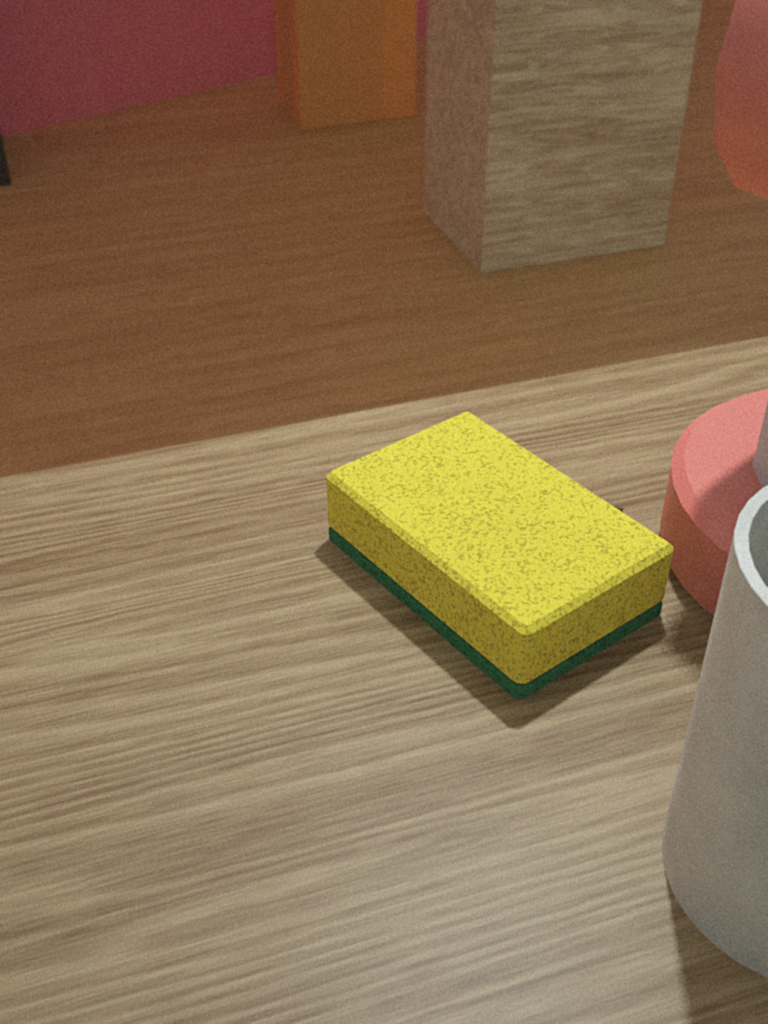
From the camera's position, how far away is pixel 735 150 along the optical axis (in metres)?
0.333

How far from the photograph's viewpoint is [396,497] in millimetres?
392

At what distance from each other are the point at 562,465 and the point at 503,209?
6.330 feet

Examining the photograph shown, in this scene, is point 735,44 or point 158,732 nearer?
point 735,44

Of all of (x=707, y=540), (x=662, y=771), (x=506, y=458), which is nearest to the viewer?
(x=662, y=771)

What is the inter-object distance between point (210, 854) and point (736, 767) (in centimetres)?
14.3

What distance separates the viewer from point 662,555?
370 millimetres

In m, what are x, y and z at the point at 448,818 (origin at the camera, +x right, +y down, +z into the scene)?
(0.018, 0.086, 0.324)

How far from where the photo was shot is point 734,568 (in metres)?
0.249

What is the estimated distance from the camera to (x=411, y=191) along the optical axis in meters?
2.713

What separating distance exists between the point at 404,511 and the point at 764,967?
175 mm

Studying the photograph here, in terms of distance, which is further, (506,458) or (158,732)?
(506,458)

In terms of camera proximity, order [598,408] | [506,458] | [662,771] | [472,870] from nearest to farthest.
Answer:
[472,870]
[662,771]
[506,458]
[598,408]

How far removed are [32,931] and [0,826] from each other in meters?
0.037

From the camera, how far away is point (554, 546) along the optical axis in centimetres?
37.1

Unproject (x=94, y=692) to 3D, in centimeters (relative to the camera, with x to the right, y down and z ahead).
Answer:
(-9.1, 5.7, 36.2)

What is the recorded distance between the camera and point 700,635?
1.255ft

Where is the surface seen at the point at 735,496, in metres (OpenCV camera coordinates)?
(0.118, -0.005, 0.385)

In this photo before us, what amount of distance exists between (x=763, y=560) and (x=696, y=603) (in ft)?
0.388

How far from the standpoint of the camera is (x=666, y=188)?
7.834 ft

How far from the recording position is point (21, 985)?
284 millimetres

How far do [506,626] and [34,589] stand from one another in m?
0.168
